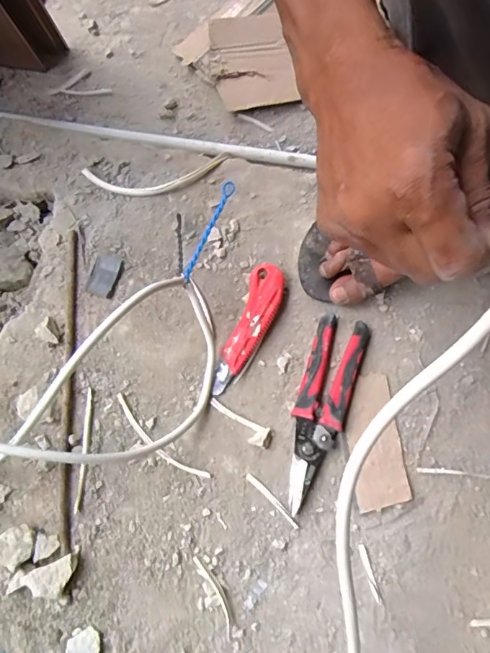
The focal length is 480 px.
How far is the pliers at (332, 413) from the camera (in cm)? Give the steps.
Edges: (356, 321), (300, 510)
True size across the line of sight ≈ 21.2 cm
Apparent size = √((356 − 300)² + (510 − 321)²) = 197 px
Distance = focal length × true size ÷ apparent size = 480 × 21.2 ÷ 197 = 51.7 cm
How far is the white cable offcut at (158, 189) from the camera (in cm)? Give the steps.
Edges: (82, 174), (228, 158)
True size across the line of sight ≈ 18.6 cm
Apparent size = √((228 − 82)² + (174 − 158)²) = 147 px
Distance = focal length × true size ÷ apparent size = 480 × 18.6 ÷ 147 = 60.7 cm
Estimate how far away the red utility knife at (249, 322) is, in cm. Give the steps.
Edges: (267, 262), (216, 397)
True size across the line of sight ≈ 16.3 cm
Apparent size = √((267 − 216)² + (397 − 262)²) = 144 px
Distance = focal length × true size ÷ apparent size = 480 × 16.3 ÷ 144 = 54.3 cm
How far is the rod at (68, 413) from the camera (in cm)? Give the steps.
Edges: (74, 230), (64, 555)
True size across the line of sight ≈ 35.7 cm
Apparent size = √((74 − 64)² + (555 − 230)²) = 325 px
Distance = focal length × true size ÷ apparent size = 480 × 35.7 ÷ 325 = 52.7 cm
